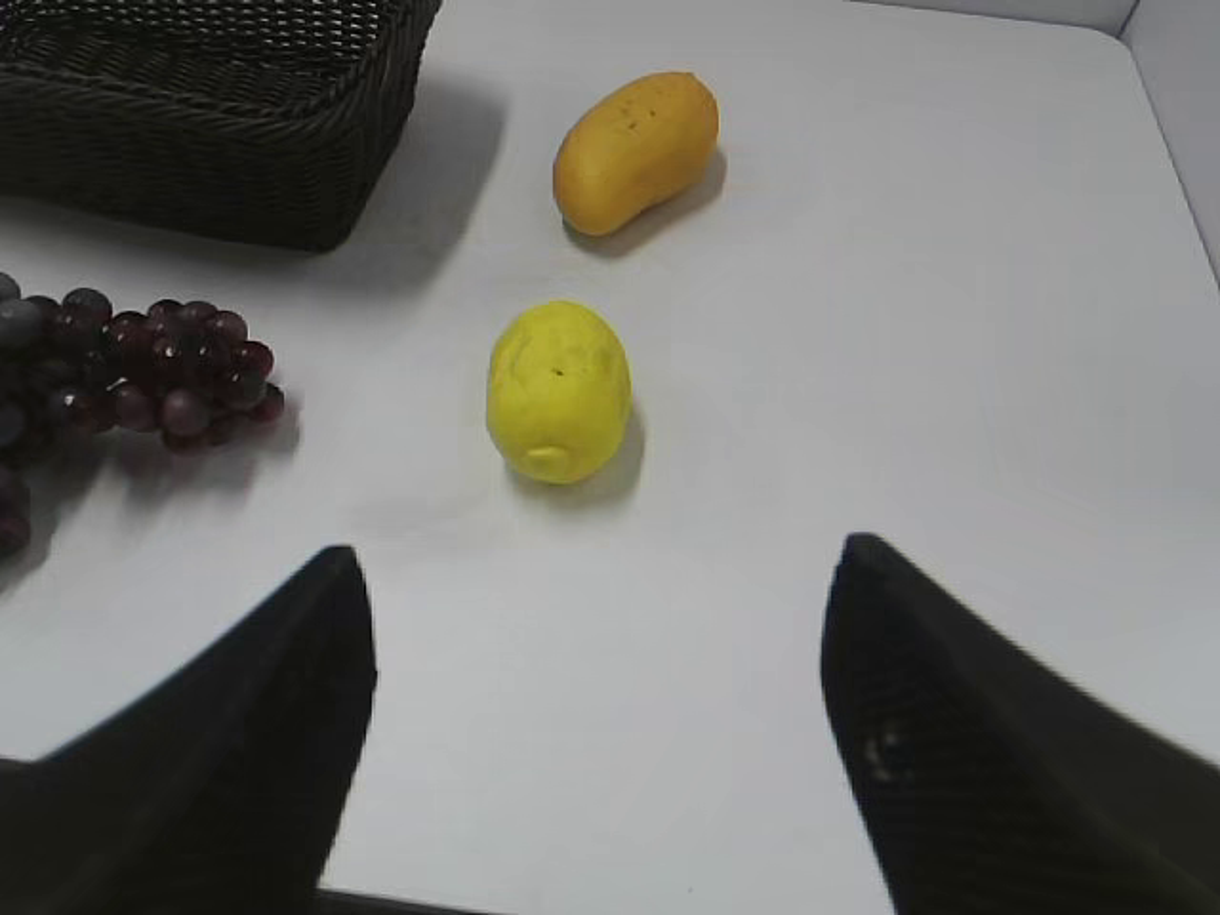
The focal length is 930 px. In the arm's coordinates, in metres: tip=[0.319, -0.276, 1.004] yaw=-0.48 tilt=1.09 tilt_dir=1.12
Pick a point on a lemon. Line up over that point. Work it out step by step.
Lemon: pixel (561, 376)
Going straight down, the gripper lands: below the picture
Gap right in the picture ≈ -0.020 m
Gap up in the picture ≈ 0.172 m
Picture right, in the arm's axes = (cos(yaw), sin(yaw)) = (cos(-0.48), sin(-0.48)) = (0.887, -0.462)
Picture up, in the arm's axes = (-sin(yaw), cos(yaw)) = (0.462, 0.887)
Move = gap right × picture right + gap up × picture up = -0.020 × (0.887, -0.462) + 0.172 × (0.462, 0.887) = (0.062, 0.162) m
Goal = tip + move = (0.319, -0.276) + (0.062, 0.162) = (0.381, -0.114) m
Distance to move = √(0.062² + 0.162²) = 0.173 m
Lined up before moving (within 0.02 m)? 0.173 ≥ 0.02, so no
